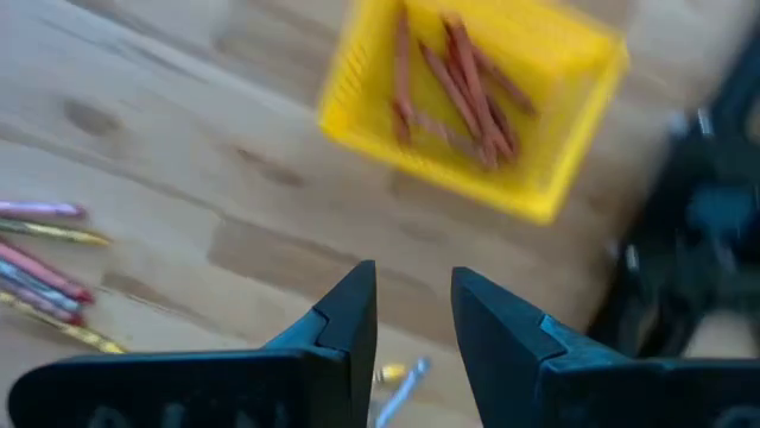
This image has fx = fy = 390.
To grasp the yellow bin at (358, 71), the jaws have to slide left.
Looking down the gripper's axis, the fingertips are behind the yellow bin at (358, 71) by 15.9 cm.
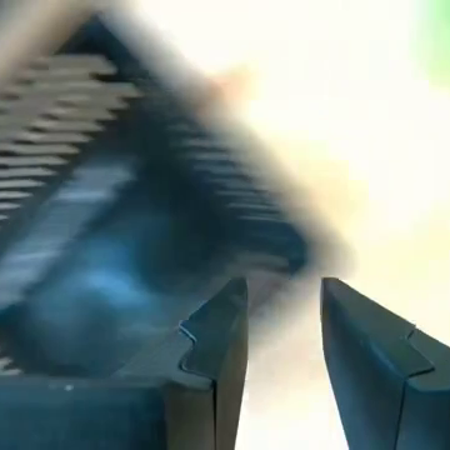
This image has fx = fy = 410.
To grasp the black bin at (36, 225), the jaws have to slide left.
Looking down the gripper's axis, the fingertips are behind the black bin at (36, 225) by 6.3 cm.
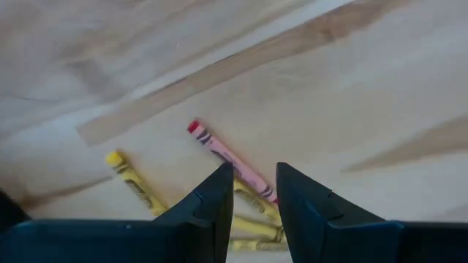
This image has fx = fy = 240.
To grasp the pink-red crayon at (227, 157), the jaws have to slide left.
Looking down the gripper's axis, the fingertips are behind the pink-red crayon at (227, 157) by 5.2 cm.
